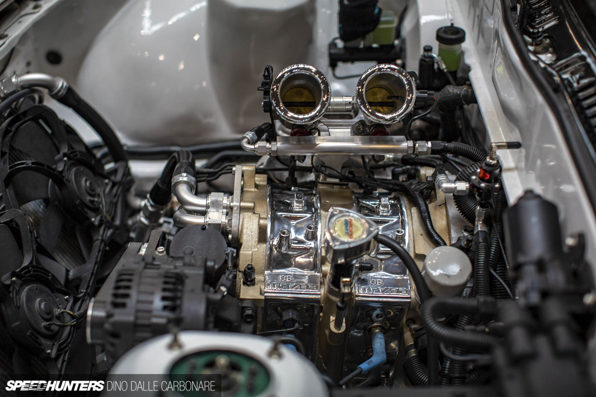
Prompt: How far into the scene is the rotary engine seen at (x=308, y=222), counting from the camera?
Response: ~100.4 cm.

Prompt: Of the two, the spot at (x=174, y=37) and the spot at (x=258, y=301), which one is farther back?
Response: The spot at (x=174, y=37).

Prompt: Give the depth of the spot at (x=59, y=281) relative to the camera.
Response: ~100.4 cm.

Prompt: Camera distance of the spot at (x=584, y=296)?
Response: ~76.1 cm.

